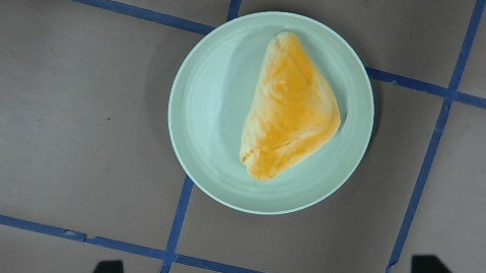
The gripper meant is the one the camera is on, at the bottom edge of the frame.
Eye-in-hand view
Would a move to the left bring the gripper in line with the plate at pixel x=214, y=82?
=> Yes.
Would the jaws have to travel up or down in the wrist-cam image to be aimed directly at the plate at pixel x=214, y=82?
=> Up.
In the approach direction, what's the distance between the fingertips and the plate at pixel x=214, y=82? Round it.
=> Roughly 31 centimetres.
